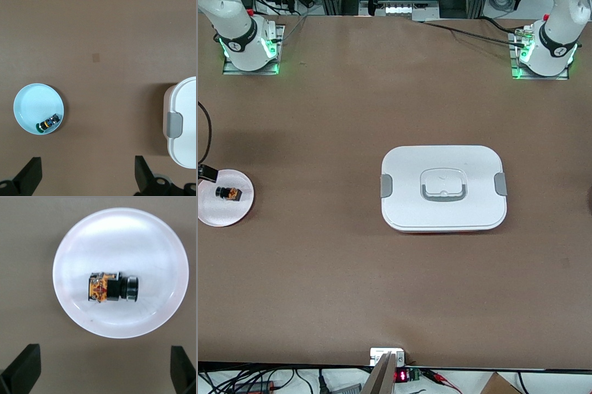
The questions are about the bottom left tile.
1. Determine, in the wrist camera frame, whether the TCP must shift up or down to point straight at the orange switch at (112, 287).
Up.
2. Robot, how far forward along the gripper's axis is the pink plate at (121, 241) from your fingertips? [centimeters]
15.6 cm.
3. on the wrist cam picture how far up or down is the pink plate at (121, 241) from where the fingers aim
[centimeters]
8.2 cm up.
